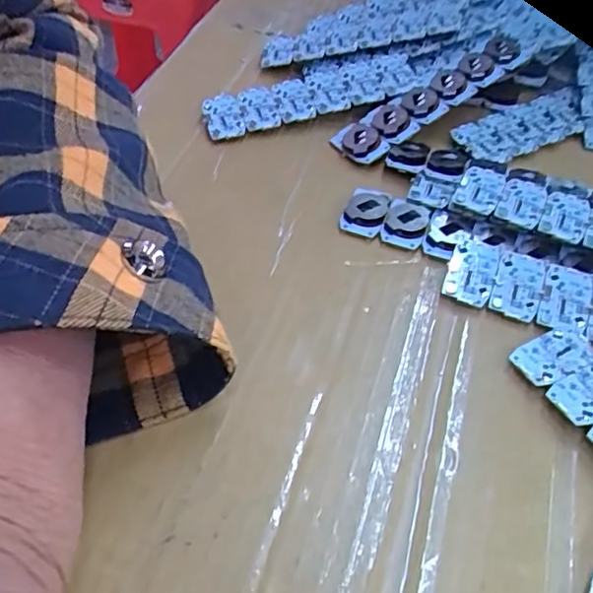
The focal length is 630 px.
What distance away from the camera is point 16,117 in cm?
20.4

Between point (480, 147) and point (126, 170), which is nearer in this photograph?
point (126, 170)

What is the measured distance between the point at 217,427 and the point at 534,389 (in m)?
0.110

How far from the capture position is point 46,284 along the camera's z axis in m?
0.157

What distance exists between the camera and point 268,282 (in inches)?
9.78

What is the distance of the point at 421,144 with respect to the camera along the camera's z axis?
0.299 meters

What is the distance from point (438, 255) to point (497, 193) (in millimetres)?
40

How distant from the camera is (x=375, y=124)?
304 millimetres

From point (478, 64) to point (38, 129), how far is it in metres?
0.214

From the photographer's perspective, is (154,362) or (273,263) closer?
(154,362)

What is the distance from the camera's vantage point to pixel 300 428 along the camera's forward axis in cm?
20.7

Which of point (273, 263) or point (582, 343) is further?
point (273, 263)

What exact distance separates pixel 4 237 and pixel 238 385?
0.294ft

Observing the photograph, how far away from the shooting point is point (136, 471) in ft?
0.647

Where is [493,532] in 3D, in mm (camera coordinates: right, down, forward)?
(59, 70, 188)

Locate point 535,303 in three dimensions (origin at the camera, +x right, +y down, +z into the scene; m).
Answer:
(0.091, 0.003, 0.240)

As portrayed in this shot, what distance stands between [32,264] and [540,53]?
28.0 cm

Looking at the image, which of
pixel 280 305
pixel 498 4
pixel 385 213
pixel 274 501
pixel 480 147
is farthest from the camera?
pixel 498 4

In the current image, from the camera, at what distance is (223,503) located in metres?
0.192

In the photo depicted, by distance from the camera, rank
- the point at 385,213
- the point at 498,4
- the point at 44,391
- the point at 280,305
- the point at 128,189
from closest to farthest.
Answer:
the point at 44,391 < the point at 128,189 < the point at 280,305 < the point at 385,213 < the point at 498,4

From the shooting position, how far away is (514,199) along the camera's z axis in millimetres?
267

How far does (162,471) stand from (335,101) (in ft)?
0.671

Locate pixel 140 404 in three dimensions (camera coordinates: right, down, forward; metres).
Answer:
(-0.051, 0.035, 0.207)
